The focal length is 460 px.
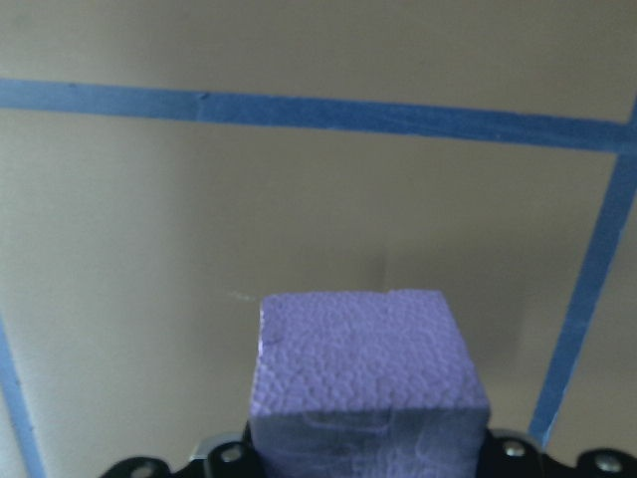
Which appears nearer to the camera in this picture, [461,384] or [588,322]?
[461,384]

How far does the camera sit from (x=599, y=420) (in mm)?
194

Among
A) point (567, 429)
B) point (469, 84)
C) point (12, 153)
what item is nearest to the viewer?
point (469, 84)

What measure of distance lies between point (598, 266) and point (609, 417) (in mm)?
74

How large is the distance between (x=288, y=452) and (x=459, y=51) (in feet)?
0.40

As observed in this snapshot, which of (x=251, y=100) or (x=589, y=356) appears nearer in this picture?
(x=251, y=100)

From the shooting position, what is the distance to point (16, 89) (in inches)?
6.21

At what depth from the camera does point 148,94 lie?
0.15 metres

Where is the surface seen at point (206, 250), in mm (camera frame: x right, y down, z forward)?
(-45, 5, 178)

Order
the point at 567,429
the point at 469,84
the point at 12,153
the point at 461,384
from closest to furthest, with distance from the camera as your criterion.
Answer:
the point at 461,384 < the point at 469,84 < the point at 12,153 < the point at 567,429

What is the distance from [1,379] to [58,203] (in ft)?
0.34

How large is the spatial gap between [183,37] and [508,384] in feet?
0.59

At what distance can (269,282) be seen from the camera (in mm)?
181

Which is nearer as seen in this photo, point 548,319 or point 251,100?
point 251,100

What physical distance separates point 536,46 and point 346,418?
0.393ft

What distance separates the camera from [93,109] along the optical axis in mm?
158

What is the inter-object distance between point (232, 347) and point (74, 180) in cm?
9.0

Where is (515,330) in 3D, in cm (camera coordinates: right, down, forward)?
(7.5, 3.7, 18.0)

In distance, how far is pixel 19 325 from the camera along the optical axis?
0.20m

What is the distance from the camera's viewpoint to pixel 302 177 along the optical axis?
162mm

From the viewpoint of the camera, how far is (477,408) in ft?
0.34

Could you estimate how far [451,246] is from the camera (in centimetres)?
16.8

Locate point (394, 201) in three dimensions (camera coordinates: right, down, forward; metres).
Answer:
(0.025, -0.012, 0.163)
